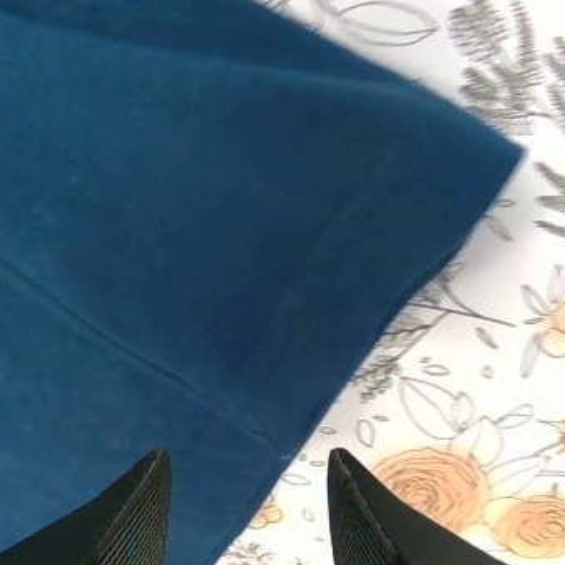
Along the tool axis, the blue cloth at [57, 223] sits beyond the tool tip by 60 mm.
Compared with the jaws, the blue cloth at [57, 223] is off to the left.
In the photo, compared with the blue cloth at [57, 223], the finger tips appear lower.
